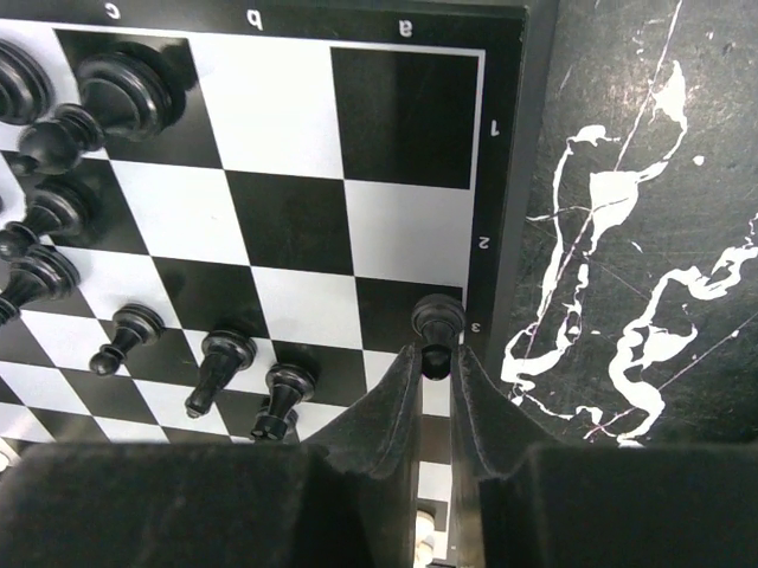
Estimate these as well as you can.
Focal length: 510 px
Question: Which of the gripper's sides, left or right, faces the black pawn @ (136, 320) from the wrist camera's view?
Options: left | right
Answer: left

Question: If someone accidentally deleted half the image and the black pawn survived, which half went, left or right?
Options: left | right
Answer: right

